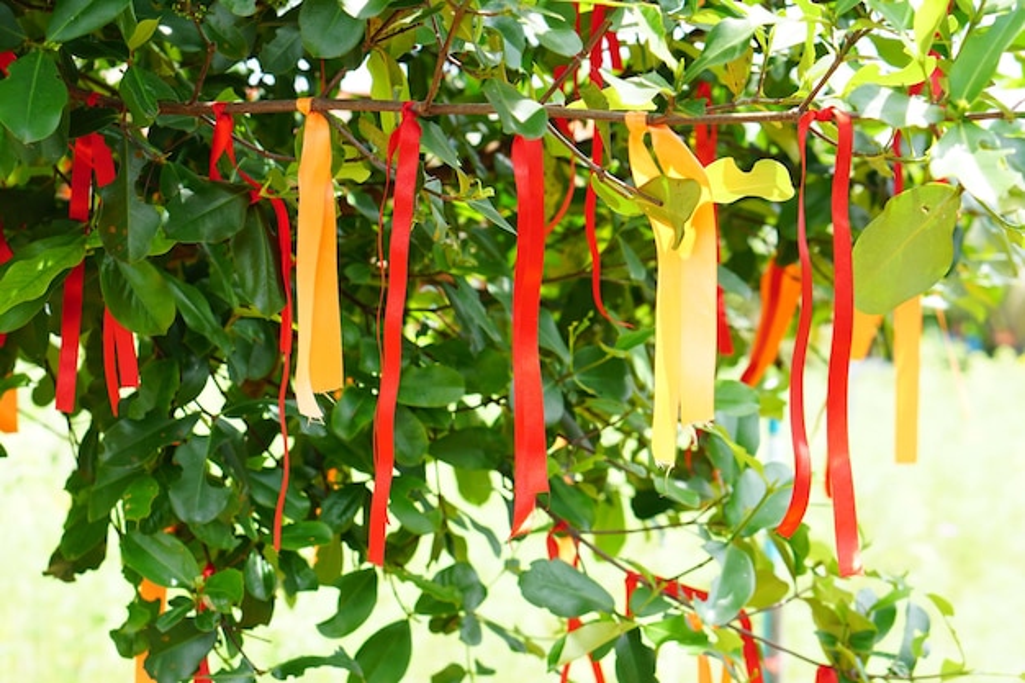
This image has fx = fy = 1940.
| depth of the red ribbon at (834, 361) | 1.4 meters. |
| the green leaf at (906, 248) depth value | 1.4 meters. |
| the yellow ribbon at (678, 292) distance from lens | 1.5 meters. |
